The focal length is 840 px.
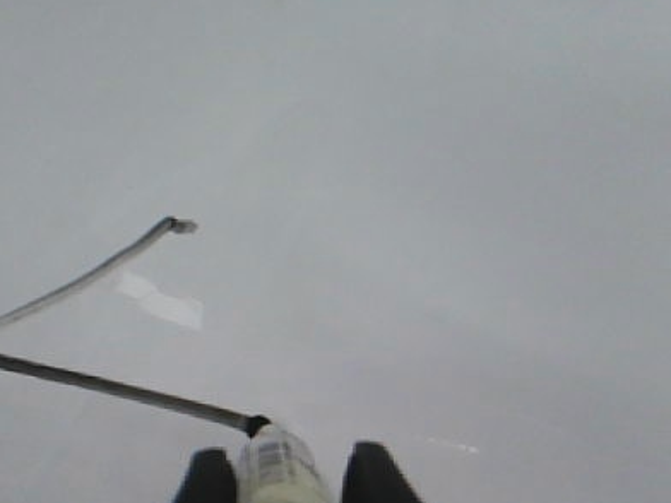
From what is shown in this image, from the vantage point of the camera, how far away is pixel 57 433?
0.194m

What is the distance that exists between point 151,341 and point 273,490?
96mm

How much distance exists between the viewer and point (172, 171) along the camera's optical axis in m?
0.201

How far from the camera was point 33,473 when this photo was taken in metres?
0.193

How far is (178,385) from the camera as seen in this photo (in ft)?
0.622

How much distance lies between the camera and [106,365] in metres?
0.195

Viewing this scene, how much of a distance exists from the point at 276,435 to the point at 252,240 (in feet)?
0.147

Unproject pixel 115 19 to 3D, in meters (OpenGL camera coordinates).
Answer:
(-0.054, 0.057, -0.206)

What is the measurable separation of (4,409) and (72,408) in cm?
1.9

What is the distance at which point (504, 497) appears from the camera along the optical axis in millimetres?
163

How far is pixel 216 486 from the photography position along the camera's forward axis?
100 millimetres

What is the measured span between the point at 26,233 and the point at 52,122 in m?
0.029

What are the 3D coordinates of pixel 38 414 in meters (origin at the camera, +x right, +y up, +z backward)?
(-0.071, -0.039, -0.197)

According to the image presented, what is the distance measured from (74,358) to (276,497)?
110 millimetres

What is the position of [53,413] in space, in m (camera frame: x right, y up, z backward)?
(-0.067, -0.039, -0.196)

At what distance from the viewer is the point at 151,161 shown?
0.666 feet

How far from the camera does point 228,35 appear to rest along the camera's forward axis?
197 millimetres

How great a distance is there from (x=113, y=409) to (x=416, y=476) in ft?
0.238
